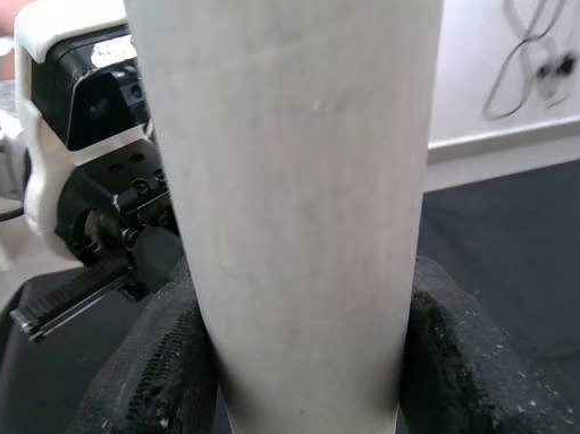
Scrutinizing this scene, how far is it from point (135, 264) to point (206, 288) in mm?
132

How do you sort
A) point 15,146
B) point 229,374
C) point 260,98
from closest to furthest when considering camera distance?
point 260,98, point 229,374, point 15,146

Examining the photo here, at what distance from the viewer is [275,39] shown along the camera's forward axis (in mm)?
49

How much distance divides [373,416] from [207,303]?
0.116 ft

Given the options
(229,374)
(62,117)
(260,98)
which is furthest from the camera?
(62,117)

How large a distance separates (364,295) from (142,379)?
0.105ft

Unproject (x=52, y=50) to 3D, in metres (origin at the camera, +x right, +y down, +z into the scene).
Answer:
(-0.074, -0.052, 0.143)

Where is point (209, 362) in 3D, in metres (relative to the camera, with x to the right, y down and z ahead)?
(-0.013, 0.024, 0.076)

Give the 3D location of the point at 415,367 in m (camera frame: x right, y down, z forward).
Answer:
(0.020, 0.024, 0.074)

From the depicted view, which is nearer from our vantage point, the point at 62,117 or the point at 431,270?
the point at 431,270

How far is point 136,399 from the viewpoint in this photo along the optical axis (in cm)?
5.9

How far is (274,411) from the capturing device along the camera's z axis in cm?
7.4

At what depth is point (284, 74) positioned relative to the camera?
1.96 inches

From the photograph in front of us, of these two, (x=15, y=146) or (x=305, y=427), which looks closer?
(x=305, y=427)

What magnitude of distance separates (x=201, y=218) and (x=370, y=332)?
29 mm

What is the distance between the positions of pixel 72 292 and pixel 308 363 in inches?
5.82

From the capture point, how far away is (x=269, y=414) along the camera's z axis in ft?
0.25

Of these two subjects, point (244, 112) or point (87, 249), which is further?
point (87, 249)

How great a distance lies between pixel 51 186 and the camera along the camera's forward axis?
180 millimetres

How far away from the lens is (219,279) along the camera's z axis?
6.2 centimetres

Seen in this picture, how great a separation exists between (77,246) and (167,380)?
14.7 cm

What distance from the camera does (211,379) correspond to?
3.05 inches

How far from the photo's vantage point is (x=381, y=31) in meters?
0.05
